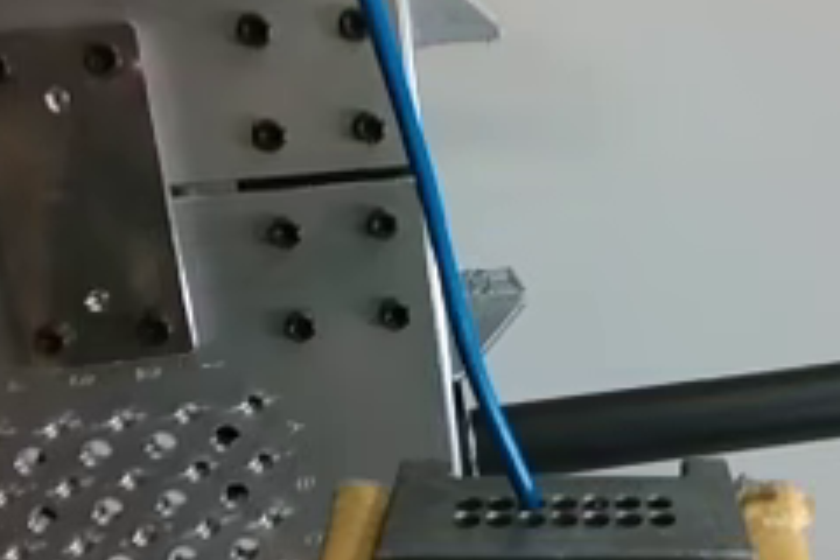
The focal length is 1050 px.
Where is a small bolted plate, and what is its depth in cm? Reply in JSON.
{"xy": [47, 85], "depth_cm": 30.5}
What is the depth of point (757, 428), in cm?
40.1
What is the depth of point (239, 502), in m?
0.351
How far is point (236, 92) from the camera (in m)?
0.319
